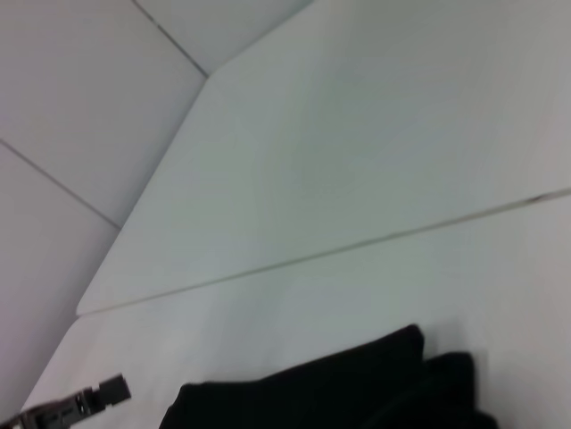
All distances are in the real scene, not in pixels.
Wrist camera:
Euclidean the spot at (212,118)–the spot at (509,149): 64.6 cm
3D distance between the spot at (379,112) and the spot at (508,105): 16.1 cm
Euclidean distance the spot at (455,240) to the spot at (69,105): 75.6 cm
